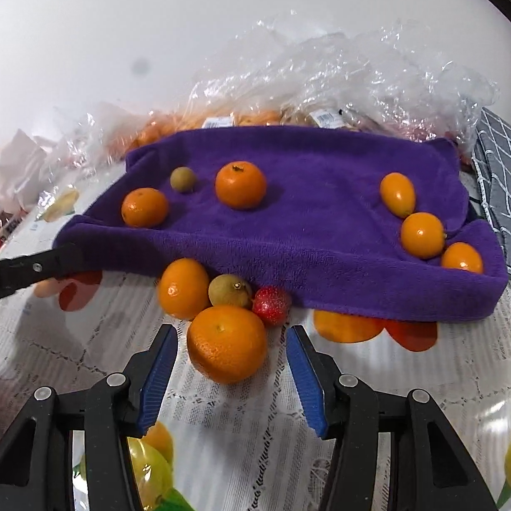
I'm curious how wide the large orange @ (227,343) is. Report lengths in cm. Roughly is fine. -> 4 cm or so.
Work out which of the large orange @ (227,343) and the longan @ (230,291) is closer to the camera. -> Going with the large orange.
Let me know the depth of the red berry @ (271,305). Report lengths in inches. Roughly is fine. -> Roughly 5 in.
